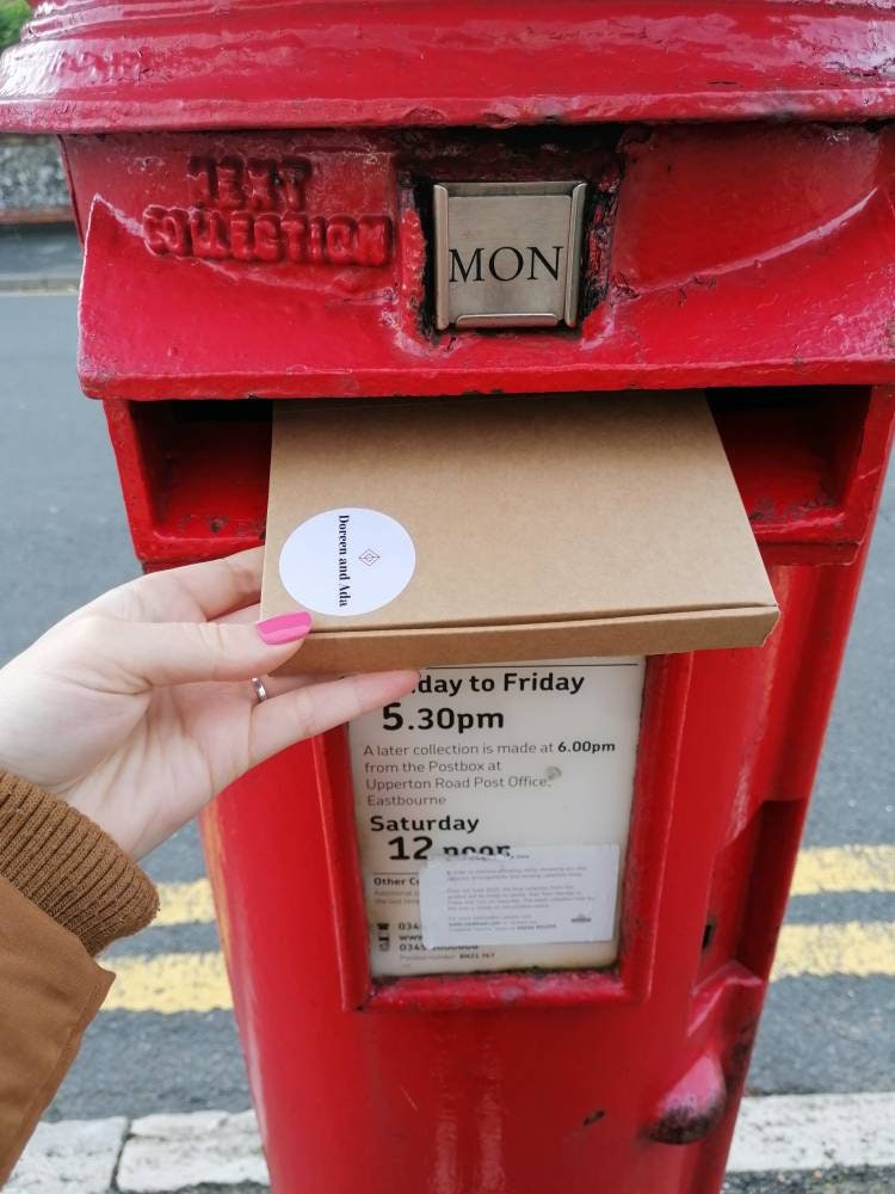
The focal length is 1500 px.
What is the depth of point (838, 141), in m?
0.451
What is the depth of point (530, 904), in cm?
61.4
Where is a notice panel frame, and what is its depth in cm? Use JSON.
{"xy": [528, 980], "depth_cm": 62.5}
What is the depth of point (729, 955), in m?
0.716
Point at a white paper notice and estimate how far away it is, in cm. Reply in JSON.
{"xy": [494, 801], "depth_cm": 58.1}
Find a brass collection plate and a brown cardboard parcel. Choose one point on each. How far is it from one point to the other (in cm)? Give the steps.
Brass collection plate: at (507, 253), depth ≈ 44.9 cm
Brown cardboard parcel: at (517, 528), depth ≈ 47.5 cm
Gap across the image ≈ 8.1 cm
Depth gap = 47.5 - 44.9 = 2.6 cm
Distance = √(gap across the image² + depth gap²) = √(8.1² + 2.6²) = 8.5 cm
